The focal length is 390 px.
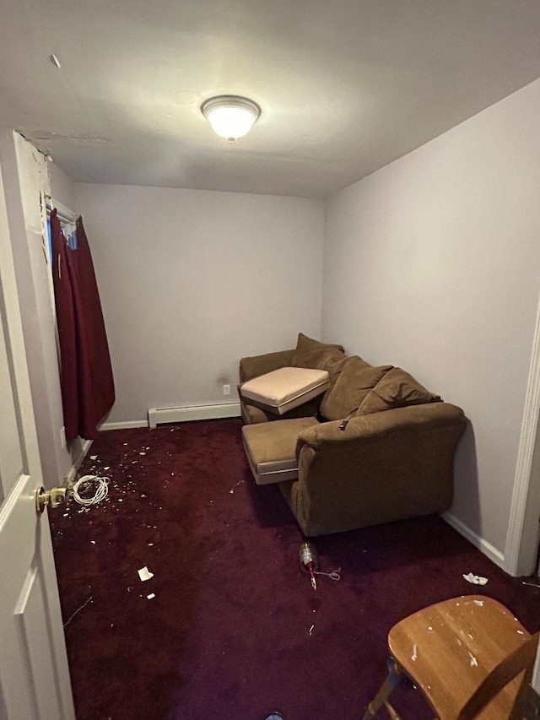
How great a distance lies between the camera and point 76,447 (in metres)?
3.11

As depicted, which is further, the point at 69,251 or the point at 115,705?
the point at 69,251

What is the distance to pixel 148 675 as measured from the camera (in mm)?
1481

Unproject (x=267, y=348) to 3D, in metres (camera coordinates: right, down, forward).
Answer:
(-0.03, -0.13, 4.13)

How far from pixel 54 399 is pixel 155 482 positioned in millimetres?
925

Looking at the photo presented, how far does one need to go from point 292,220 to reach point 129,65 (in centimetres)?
253

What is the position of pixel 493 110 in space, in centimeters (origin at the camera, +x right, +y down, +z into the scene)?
(108, -121, 187)

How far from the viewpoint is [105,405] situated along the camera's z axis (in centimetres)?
350

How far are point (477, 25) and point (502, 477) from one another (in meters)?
1.91

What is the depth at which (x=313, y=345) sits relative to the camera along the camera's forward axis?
373 centimetres

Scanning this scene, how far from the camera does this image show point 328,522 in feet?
6.93

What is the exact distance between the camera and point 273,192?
3705 mm

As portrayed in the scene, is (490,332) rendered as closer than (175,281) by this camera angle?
Yes

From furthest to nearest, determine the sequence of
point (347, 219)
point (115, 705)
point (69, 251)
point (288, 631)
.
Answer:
point (347, 219) → point (69, 251) → point (288, 631) → point (115, 705)

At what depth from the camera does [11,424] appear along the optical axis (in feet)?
2.98

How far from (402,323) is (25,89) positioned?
8.00 feet

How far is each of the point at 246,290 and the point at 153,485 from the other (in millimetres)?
2067

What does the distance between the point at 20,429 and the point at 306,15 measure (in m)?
1.51

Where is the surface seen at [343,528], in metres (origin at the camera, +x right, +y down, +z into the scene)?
(0.41, 0.94, 2.16)

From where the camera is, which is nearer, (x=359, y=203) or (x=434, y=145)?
(x=434, y=145)

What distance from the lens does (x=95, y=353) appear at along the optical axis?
131 inches

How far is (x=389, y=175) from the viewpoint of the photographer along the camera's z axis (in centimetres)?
279

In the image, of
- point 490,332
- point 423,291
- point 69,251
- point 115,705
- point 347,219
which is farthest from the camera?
point 347,219
